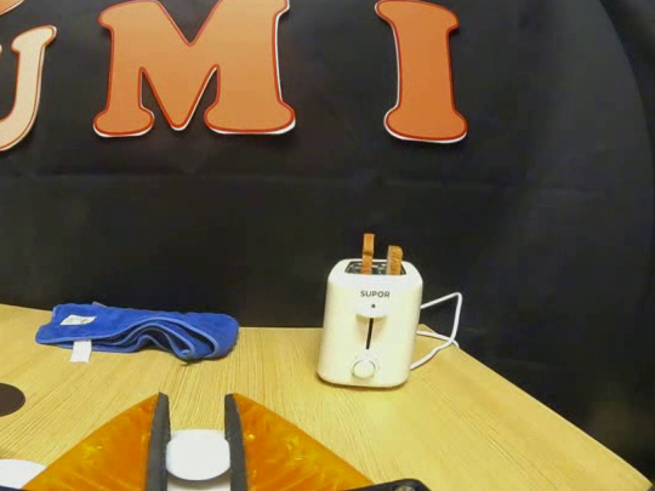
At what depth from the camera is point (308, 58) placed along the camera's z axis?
0.570 metres

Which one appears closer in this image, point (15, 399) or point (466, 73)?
point (15, 399)

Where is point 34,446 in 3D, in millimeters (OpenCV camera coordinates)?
(-246, 226, 239)

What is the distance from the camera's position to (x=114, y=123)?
0.566 m

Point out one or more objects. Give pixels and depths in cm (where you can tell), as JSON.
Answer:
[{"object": "wooden table", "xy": [479, 435], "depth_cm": 33.3}, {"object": "cream toaster", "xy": [370, 323], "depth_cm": 43.5}, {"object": "white teacup lid", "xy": [198, 457]}, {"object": "folded blue cloth", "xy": [137, 330], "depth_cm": 52.6}]

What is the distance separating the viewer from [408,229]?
0.621 m

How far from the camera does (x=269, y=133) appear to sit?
0.591 metres

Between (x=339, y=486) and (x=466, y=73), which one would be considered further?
(x=466, y=73)

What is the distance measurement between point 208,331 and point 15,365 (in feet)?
0.967

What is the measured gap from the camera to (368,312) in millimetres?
428

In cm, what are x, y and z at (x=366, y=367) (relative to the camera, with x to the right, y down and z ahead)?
(5.4, 15.9, 43.5)

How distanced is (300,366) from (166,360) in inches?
7.61

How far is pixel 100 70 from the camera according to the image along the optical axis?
21.59 inches

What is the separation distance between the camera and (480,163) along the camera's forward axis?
592mm

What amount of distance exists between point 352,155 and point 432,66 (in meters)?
0.222

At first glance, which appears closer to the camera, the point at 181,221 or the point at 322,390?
the point at 322,390

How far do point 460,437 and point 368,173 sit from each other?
1.442 feet

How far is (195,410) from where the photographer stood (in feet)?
1.243
